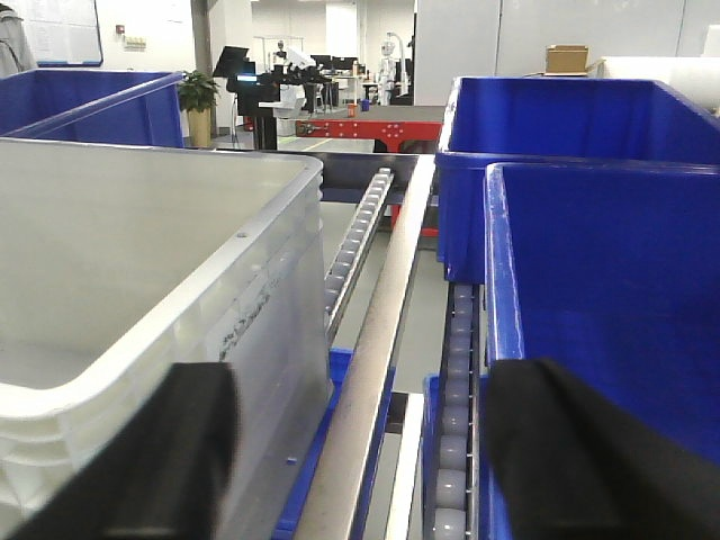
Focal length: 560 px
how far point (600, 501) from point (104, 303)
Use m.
~0.544 metres.

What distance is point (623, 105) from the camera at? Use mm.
~1025 millimetres.

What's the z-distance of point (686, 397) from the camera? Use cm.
~51.9 centimetres.

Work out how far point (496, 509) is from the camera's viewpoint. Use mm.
~223 millimetres.

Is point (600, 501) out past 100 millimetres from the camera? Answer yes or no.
No.

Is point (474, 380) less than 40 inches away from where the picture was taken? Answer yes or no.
Yes.

